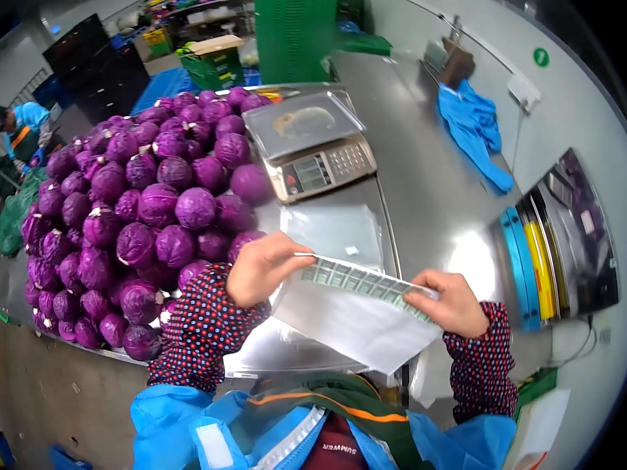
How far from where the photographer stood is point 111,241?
48.6 cm

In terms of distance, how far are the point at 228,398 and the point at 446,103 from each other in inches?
54.36

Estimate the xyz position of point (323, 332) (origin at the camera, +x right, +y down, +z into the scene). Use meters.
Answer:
(0.023, 0.182, 0.429)

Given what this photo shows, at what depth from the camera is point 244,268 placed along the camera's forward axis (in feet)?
0.883

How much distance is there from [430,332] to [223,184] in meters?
0.696

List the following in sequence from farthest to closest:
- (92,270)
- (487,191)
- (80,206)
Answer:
(487,191)
(80,206)
(92,270)

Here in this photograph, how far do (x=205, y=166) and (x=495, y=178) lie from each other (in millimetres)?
1186

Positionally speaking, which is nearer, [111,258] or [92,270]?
[92,270]

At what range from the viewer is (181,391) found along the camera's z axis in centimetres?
23.4

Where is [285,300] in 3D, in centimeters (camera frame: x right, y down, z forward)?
(-4.8, 11.7, 41.9)

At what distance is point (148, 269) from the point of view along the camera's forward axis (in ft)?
1.689

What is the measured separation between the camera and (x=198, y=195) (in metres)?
0.508

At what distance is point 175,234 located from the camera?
498 mm

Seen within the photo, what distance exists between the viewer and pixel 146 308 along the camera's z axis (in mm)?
461

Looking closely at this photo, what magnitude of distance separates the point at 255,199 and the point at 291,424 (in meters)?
0.576

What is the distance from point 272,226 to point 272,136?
11.11 inches

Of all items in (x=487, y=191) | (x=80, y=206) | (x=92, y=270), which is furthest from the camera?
(x=487, y=191)

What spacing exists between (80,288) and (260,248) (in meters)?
0.687

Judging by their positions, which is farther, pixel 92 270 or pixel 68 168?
pixel 68 168

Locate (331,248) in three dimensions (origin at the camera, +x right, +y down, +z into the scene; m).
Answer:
(0.048, 0.034, 0.644)

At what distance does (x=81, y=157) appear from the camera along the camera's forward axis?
52.3 centimetres

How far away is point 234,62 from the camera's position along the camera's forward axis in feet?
6.382
